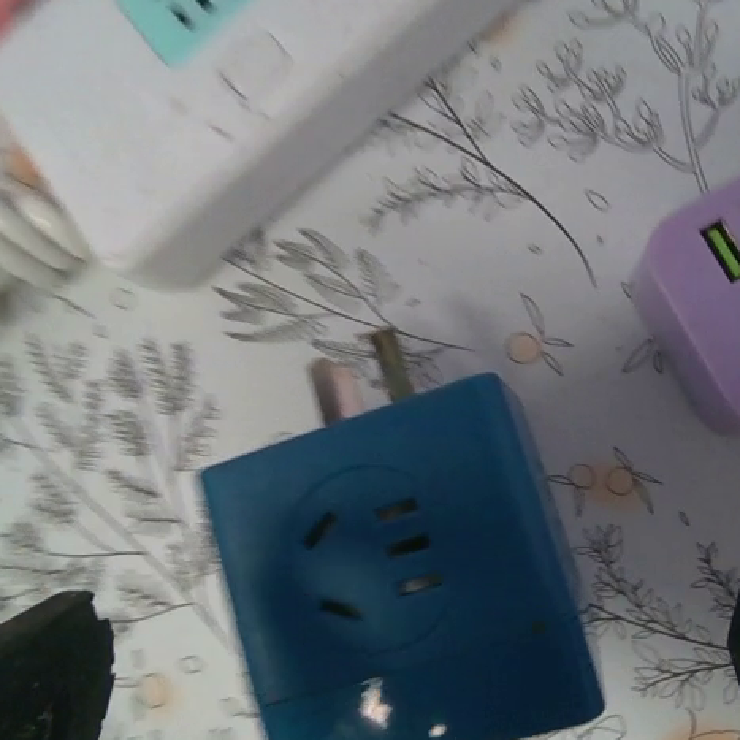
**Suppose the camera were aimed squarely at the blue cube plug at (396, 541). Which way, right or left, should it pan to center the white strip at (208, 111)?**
left

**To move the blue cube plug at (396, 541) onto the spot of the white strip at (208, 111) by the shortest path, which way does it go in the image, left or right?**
left

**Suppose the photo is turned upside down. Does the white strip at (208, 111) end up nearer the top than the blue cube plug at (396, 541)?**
no

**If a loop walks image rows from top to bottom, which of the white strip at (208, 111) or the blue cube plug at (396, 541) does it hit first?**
the white strip

